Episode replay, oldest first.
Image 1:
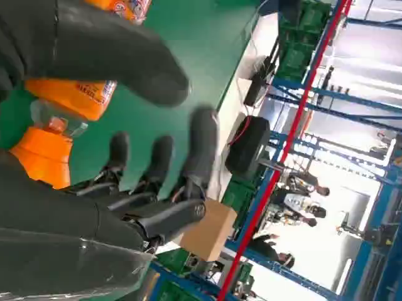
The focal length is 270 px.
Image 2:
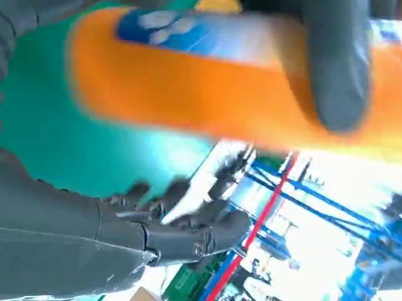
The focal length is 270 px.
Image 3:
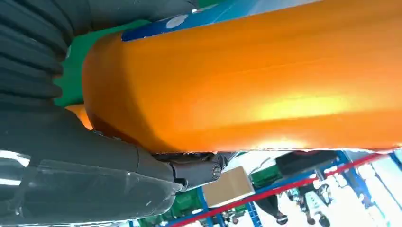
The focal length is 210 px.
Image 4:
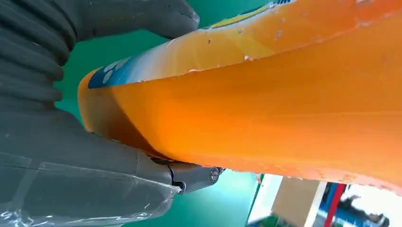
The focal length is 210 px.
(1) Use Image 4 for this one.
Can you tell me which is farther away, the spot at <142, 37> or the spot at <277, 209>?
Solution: the spot at <277, 209>
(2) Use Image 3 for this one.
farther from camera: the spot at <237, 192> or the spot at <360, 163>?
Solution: the spot at <360, 163>
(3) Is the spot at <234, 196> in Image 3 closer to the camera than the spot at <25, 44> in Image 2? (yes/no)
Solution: no
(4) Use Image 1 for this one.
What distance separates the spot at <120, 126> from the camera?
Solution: about 1.4 ft
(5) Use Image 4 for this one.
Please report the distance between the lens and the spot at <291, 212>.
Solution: about 2.4 ft
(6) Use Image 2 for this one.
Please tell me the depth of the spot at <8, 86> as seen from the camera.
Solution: about 0.8 ft
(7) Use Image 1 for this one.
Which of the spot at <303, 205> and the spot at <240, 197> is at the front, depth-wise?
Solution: the spot at <240, 197>
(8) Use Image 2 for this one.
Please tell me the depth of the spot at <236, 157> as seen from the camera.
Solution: about 3.5 ft
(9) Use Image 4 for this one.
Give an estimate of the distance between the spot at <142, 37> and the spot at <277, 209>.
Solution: about 2.5 ft
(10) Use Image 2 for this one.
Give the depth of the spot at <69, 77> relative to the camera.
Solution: about 1.0 ft
